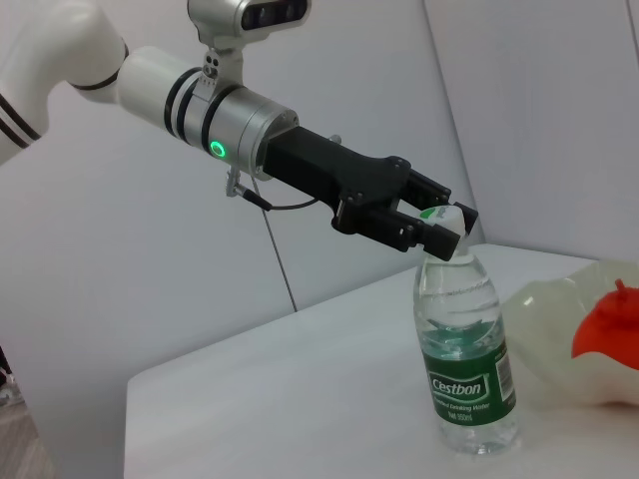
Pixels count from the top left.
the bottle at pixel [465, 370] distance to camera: 413 mm.
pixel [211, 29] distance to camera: 407 mm.
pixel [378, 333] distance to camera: 729 mm.
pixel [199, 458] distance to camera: 551 mm.
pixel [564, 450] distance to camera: 409 mm.
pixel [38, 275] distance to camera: 811 mm.
